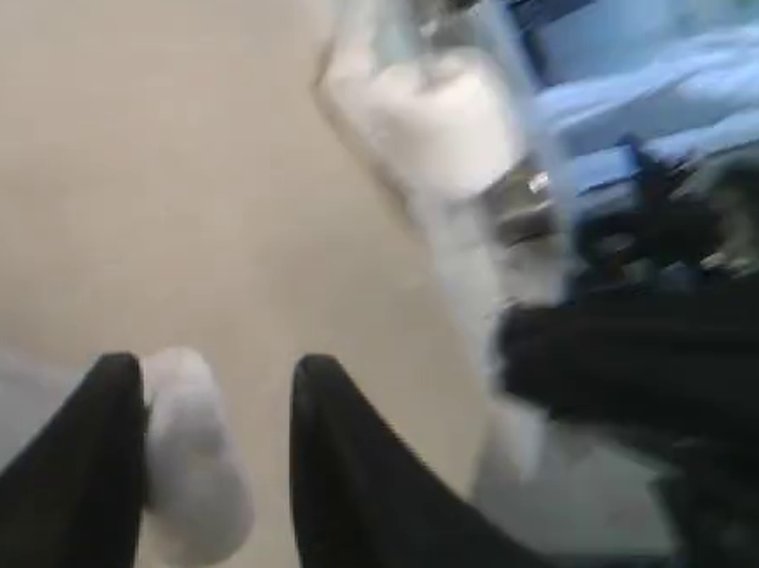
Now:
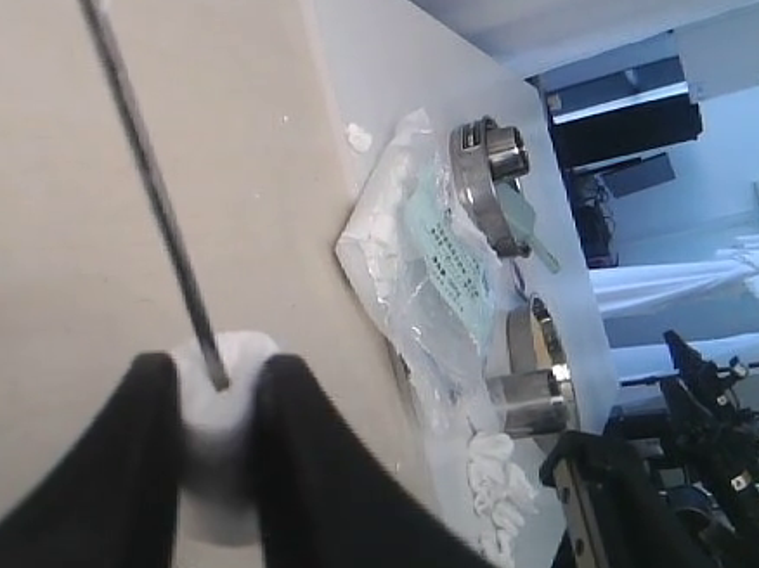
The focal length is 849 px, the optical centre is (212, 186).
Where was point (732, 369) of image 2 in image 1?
[688, 161]
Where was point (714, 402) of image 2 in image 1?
[675, 193]
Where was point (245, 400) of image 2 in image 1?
moved
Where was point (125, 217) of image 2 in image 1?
[128, 75]
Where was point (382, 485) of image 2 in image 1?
on the gripper
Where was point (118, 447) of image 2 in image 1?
on the gripper
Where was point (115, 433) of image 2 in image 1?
on the gripper
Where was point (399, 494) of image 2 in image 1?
on the gripper
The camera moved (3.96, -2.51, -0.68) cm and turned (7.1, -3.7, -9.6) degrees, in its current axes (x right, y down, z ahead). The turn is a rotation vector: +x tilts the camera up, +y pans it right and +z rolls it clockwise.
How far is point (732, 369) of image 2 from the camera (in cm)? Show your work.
Match in image 1: (688, 161)
Lens distortion: too large to triangulate
Depth ≈ 170.1 cm
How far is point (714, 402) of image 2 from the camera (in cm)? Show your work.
Match in image 1: (675, 193)
Lens distortion: small
Corrected for the turn = (675, 193) rotated by (-7.1, 3.7, 9.6) degrees = (739, 387)
Parallax in x = 739 - 714 = 25 px
Pixels from centre = 739 - 212 = 527 px
Depth = (focal length × move right - pixels from centre × move ahead) / parallax = (849 × 3.96 - 527 × (-0.68)) / 25 = (3362.04 - (-358.36)) / 25 = 3720.4 / 25 = 148.8 cm
